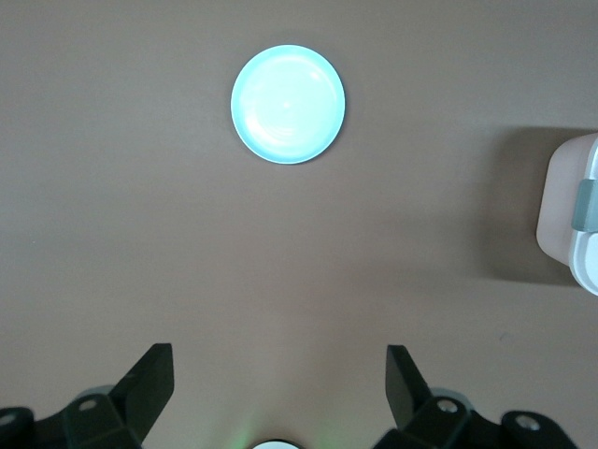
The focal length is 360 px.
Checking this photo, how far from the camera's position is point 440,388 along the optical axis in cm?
66.4

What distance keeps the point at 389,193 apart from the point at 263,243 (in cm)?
23.4

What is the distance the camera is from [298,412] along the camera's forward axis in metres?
0.70

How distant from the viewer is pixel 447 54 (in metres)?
0.57

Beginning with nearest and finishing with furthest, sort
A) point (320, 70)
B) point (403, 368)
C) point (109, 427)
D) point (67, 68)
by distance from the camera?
1. point (109, 427)
2. point (403, 368)
3. point (320, 70)
4. point (67, 68)

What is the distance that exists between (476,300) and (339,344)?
254mm

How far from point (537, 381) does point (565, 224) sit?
1.052ft

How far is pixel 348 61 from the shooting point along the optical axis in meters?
0.58

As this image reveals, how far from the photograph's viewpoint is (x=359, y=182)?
2.015 ft

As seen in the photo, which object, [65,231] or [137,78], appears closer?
[137,78]

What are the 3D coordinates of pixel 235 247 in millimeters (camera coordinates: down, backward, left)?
(34, -650, 118)

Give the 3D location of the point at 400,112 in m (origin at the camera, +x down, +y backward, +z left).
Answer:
(-0.189, -0.590, -0.161)

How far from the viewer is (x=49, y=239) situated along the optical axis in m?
0.68

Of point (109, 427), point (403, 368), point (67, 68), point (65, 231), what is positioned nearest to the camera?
point (109, 427)

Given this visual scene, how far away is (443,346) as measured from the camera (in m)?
0.65

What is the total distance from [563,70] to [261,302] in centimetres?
62.4

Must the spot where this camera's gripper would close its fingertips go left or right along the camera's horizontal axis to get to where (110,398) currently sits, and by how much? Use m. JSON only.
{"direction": "left", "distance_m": 0.050}

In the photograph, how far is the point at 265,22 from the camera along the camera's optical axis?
0.58 metres

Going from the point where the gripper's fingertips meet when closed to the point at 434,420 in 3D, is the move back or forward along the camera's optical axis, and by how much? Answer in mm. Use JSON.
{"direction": "back", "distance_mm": 66}

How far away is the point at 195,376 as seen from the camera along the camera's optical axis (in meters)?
0.70

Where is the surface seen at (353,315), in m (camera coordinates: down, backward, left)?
(0.158, -0.655, -0.093)

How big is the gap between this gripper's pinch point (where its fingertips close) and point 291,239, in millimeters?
478

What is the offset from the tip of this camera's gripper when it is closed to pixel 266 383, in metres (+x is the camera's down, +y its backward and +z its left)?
(0.235, -0.527, 0.057)

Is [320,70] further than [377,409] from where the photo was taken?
No

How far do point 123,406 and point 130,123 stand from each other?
0.62 m

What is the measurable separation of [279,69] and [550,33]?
422mm

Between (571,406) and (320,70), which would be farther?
(571,406)
